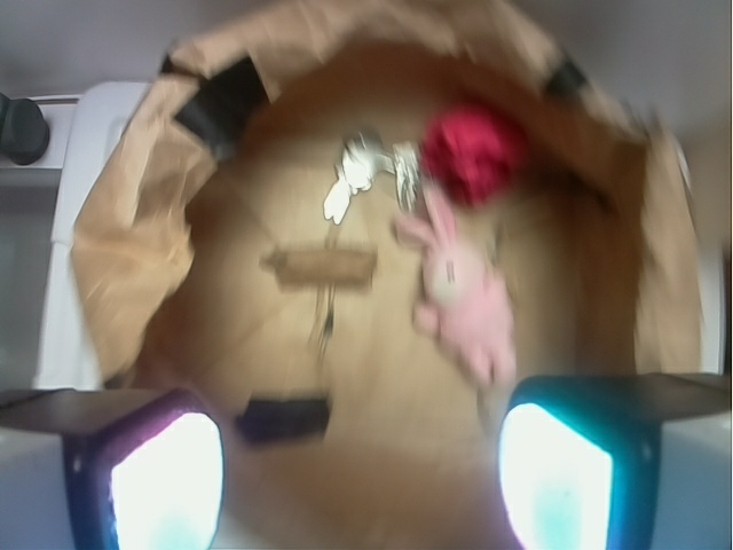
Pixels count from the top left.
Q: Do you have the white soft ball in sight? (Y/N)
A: N
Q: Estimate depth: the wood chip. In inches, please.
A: 8.9 inches
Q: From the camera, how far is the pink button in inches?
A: The camera can't see the pink button from here.
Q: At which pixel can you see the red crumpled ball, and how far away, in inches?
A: x=475, y=151, 8.1 inches
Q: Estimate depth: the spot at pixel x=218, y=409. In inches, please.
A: 8.6 inches
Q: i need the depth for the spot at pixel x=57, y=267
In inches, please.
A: 8.6 inches
